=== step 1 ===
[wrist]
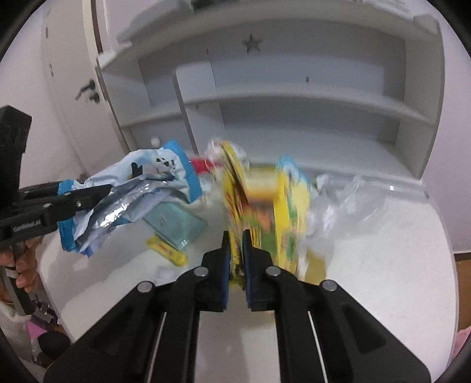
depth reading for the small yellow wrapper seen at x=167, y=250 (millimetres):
208
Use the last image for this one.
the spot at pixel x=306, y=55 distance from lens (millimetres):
279
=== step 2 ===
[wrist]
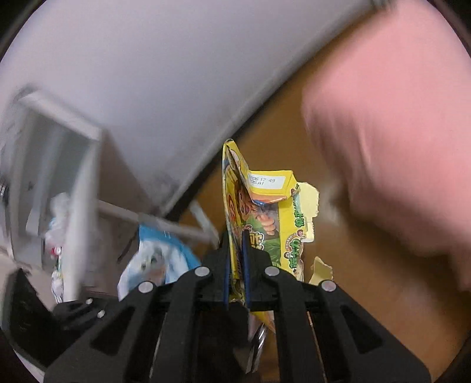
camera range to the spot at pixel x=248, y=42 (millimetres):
618
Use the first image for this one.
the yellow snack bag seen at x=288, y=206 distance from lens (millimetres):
151
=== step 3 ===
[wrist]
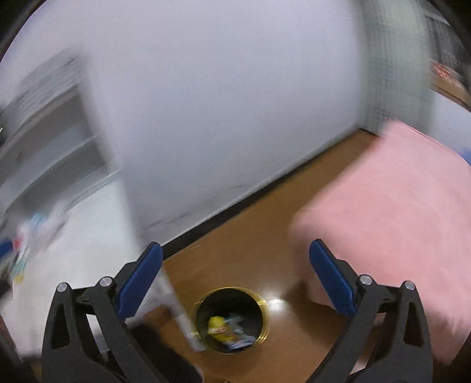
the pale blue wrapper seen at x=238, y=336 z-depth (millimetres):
526
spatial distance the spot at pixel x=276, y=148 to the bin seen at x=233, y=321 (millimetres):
970
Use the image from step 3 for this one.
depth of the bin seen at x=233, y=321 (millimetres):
582
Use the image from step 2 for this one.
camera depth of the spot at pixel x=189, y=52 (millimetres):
532
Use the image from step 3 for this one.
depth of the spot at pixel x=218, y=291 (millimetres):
563
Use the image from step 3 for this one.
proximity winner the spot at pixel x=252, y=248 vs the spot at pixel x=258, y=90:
spot at pixel x=258, y=90
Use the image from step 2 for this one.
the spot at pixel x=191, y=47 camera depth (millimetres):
519
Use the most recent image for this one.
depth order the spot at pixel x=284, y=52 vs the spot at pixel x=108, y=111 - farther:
spot at pixel x=284, y=52
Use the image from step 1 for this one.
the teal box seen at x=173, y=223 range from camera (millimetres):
237
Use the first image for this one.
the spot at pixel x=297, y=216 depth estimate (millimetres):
148
